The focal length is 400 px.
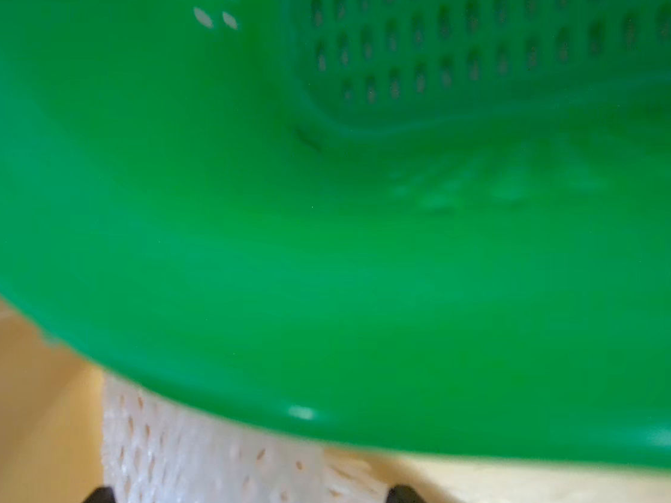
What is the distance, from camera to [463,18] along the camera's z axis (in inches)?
4.74

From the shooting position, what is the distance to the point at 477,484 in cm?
12.7

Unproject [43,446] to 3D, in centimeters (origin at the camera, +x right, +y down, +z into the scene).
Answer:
(-9.4, 5.9, 11.0)

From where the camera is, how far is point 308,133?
122 mm

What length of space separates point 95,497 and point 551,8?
6.04 inches

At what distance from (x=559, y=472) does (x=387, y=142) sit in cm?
9.8

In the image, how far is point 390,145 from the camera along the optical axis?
4.73 inches

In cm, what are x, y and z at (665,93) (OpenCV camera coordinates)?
(7.4, -3.4, 11.6)

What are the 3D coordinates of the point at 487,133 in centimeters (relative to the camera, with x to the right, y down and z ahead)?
(3.7, -2.8, 11.9)

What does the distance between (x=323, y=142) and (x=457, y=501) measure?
108 millimetres

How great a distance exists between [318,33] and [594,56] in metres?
0.07

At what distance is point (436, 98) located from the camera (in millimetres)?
122

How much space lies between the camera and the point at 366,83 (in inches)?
4.86

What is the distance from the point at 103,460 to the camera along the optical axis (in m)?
0.12

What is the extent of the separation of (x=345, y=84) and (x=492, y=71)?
3.8cm

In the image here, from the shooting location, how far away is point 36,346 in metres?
0.10

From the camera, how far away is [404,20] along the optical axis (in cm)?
12.2
